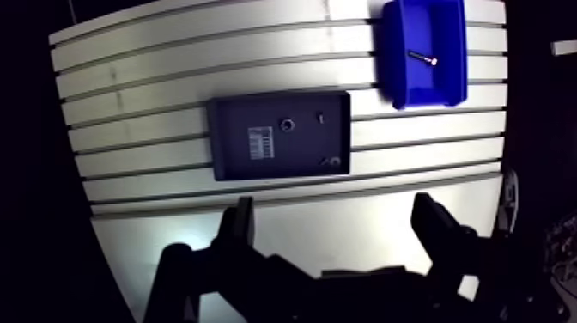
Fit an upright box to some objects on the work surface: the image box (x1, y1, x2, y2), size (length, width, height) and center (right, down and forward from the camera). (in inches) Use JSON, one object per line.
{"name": "blue plastic bin", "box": [207, 91, 351, 181], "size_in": [8.2, 5.3, 1.1], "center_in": [-0.4, -1.4, 19.6]}

